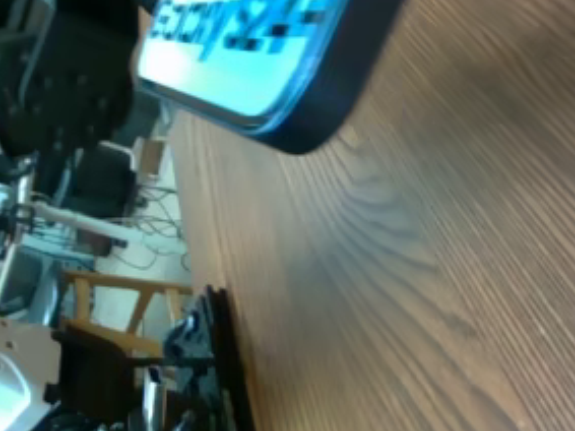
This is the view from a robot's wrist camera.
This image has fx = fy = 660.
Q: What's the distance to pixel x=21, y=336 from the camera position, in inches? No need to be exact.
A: about 16 inches
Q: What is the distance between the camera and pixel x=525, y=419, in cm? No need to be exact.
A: about 31 centimetres
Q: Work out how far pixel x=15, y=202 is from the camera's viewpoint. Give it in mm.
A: about 2811 millimetres
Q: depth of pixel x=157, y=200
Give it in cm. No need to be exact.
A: about 360 centimetres
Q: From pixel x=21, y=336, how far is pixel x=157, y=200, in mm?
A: about 3230 millimetres
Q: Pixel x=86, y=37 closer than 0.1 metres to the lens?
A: no
